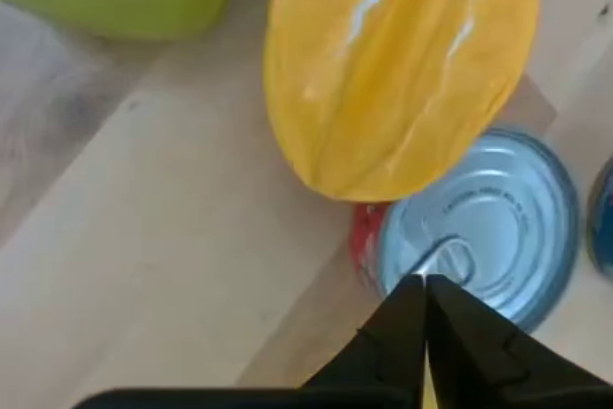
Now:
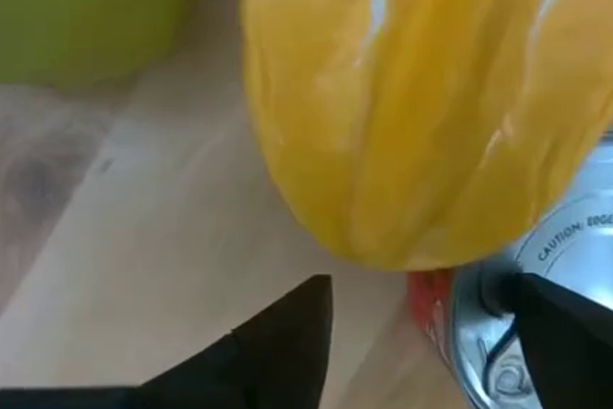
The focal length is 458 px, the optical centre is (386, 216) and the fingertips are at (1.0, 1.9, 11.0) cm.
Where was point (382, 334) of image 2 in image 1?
[326, 265]
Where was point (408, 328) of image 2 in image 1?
[345, 262]
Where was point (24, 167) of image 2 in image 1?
[68, 98]
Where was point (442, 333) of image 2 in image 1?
[372, 256]
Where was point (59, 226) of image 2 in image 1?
[88, 147]
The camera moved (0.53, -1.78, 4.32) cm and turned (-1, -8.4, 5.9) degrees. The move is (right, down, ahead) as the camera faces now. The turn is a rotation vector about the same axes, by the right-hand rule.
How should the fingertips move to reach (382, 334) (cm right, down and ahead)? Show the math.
In image 1: (326, 265)
Lens distortion: small
With the camera's turn undone = (326, 265) rotated by (1, 8.4, -5.9) degrees = (398, 259)
Shift in y = 259 - 334 = -75 px
Pixels from centre = 259 - 216 = 43 px
Depth = (focal length × move down - pixels from centre × move ahead) / shift = (458 × (-1.78) - 43 × 4.32) / (-75) = (-815.24 - 185.76) / (-75) = -1001 / (-75) = 13.3 cm
Right of the camera = (x - centre x) × depth / focal length = (382 - 386) × 13.3 / 458 = -0.1 cm
Down from the camera = (y - centre y) × depth / focal length = (334 - 216) × 13.3 / 458 = 3.4 cm
From the fingertips = (right, down, depth) - fingertips = (-0.1, 3.4, 13.3) - (1.0, 1.9, 11.0) = (-1.1, 1.5, 2.3) cm
Is that point where the fingertips would close? no
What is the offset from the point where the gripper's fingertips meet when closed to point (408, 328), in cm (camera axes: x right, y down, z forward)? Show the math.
In image 1: (345, 262)
Lens distortion: small
With the camera's turn undone = (345, 262) rotated by (1, 8.4, -5.9) degrees = (417, 254)
Shift in y = 254 - 328 = -74 px
Pixels from centre = 254 - 216 = 38 px
Depth = (focal length × move down - pixels from centre × move ahead) / shift = (458 × (-1.78) - 38 × 4.32) / (-74) = (-815.24 - 164.16) / (-74) = -979.4 / (-74) = 13.2 cm
Right of the camera = (x - centre x) × depth / focal length = (408 - 386) × 13.2 / 458 = 0.6 cm
Down from the camera = (y - centre y) × depth / focal length = (328 - 216) × 13.2 / 458 = 3.2 cm
From the fingertips = (right, down, depth) - fingertips = (0.6, 3.2, 13.2) - (1.0, 1.9, 11.0) = (-0.4, 1.3, 2.2) cm
Is that point where the fingertips would close? no
